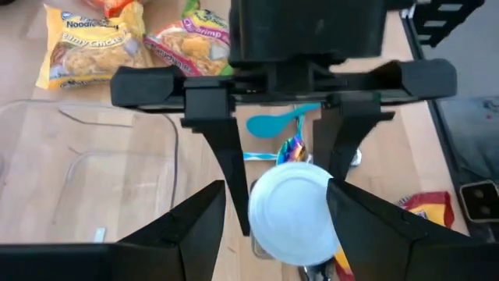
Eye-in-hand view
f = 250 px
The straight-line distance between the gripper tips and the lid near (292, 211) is 1.3 centimeters.
